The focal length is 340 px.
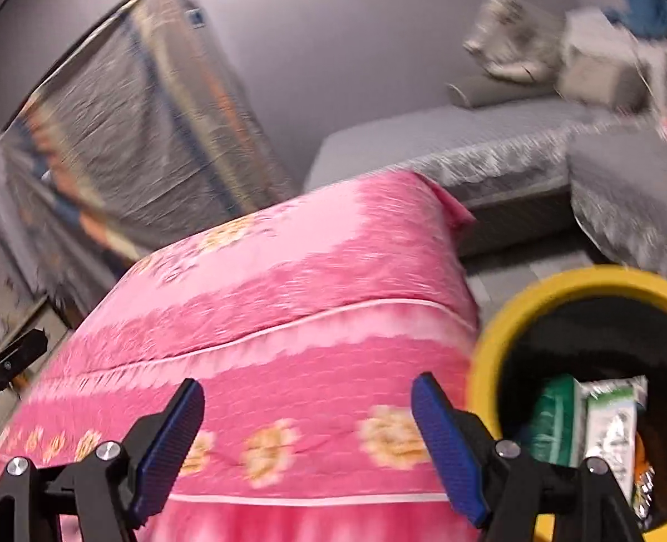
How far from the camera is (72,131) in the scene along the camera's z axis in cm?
133.3

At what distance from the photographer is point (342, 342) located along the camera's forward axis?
280 mm

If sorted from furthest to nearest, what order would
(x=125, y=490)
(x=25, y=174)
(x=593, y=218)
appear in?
(x=25, y=174)
(x=593, y=218)
(x=125, y=490)

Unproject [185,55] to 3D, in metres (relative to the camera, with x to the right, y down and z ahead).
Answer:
(-0.631, -0.979, 1.198)

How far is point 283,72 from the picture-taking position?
1701mm

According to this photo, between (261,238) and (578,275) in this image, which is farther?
(261,238)

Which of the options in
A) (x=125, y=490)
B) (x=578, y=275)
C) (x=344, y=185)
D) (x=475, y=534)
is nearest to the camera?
(x=125, y=490)

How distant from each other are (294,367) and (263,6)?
6.616 ft

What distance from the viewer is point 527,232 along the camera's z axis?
1.098m

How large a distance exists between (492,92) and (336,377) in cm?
174.6

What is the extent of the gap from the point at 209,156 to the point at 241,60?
0.724 metres

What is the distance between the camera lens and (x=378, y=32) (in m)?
1.557

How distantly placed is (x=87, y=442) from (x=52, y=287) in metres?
2.376

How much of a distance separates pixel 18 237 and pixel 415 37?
9.556ft

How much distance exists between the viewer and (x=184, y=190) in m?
1.528

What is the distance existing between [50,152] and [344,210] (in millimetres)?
1945

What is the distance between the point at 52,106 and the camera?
4.064 ft

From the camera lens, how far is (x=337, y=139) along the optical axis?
169.6cm

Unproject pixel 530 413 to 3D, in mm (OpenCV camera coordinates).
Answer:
(204, 139, 285)

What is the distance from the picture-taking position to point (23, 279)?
183.3 centimetres

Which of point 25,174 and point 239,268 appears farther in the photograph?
point 25,174

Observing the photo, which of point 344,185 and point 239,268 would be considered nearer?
point 239,268

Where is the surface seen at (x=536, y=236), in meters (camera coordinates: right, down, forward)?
(0.756, -0.139, 1.107)
